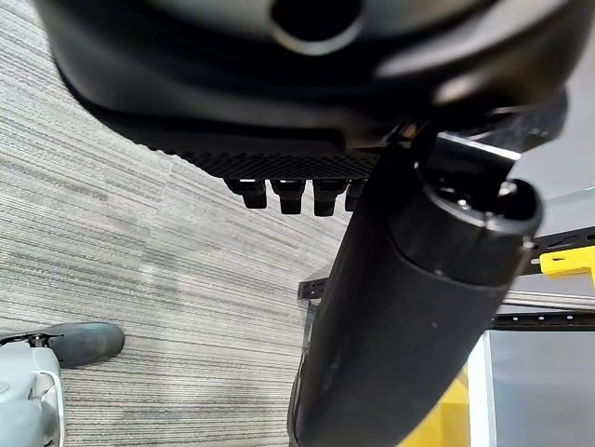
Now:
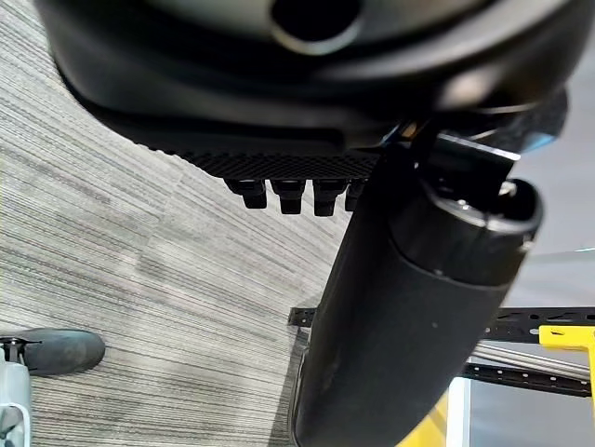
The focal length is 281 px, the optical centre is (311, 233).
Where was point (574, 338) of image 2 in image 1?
[575, 260]
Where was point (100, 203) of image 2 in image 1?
[98, 201]
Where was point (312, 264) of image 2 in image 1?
[315, 239]
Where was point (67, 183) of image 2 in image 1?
[63, 185]
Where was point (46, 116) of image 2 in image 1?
[34, 123]
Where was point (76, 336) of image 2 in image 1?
[96, 328]
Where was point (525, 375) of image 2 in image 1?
[541, 318]
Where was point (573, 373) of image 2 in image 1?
[587, 306]
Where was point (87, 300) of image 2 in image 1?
[101, 294]
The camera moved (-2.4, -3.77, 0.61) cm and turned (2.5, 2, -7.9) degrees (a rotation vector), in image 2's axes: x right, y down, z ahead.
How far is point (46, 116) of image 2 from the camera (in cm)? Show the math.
Match in image 1: (34, 123)
Lens distortion: small
With the camera's turn undone = (34, 123) rotated by (-2.5, -2, 7.9) degrees = (37, 95)
Parallax in y = 95 - 116 = -21 px
Pixels from centre = 95 - 233 = -138 px
Depth = (focal length * move down - pixels from centre * move ahead) / parallax = (281 * (-3.77) - (-138) * 0.61) / (-21) = (-1059.37 - (-84.18)) / (-21) = -975.19 / (-21) = 46.4 cm
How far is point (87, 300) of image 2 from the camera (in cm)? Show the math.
Match in image 1: (101, 294)
Lens distortion: small
With the camera's turn undone = (101, 294) rotated by (-2.5, -2, 7.9) degrees = (76, 277)
Parallax in y = 277 - 300 = -23 px
Pixels from centre = 277 - 233 = 44 px
Depth = (focal length * move down - pixels from centre * move ahead) / parallax = (281 * (-3.77) - 44 * 0.61) / (-23) = (-1059.37 - 26.84) / (-23) = -1086.21 / (-23) = 47.2 cm
